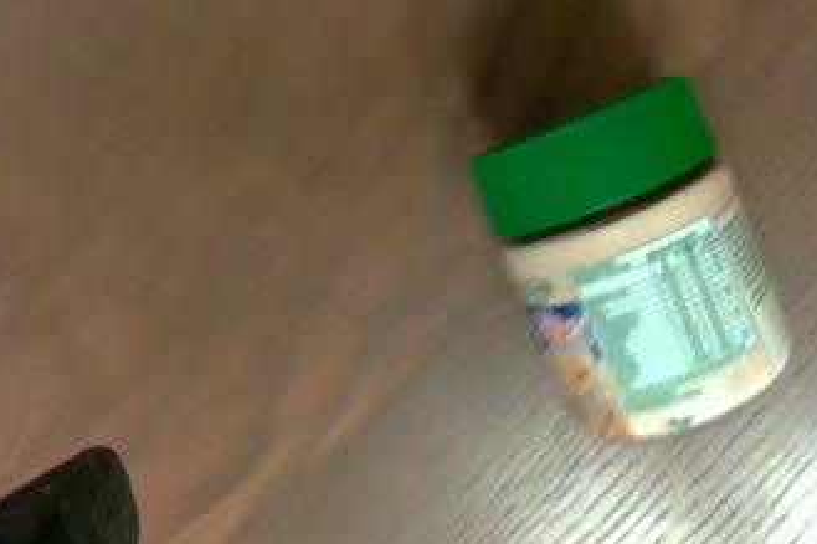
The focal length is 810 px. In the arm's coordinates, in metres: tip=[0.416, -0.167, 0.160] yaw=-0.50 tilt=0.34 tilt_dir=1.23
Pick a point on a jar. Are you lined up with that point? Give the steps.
Jar: pixel (612, 207)
Spot straight below the gripper: (544, 301)
Error right in the picture ≈ 0.016 m
Error up in the picture ≈ 0.025 m
Picture right, in the arm's axes = (cos(yaw), sin(yaw)) = (cos(-0.50), sin(-0.50)) = (0.878, -0.479)
Picture up, in the arm's axes = (-sin(yaw), cos(yaw)) = (0.479, 0.878)
Move = error right × picture right + error up × picture up = 0.016 × (0.878, -0.479) + 0.025 × (0.479, 0.878) = (0.026, 0.014) m
Target = tip + move = (0.416, -0.167) + (0.026, 0.014) = (0.442, -0.153) m
Distance to move = √(0.026² + 0.014²) = 0.030 m
Lined up (within 0.02 m)? 0.030 ≥ 0.02, so no
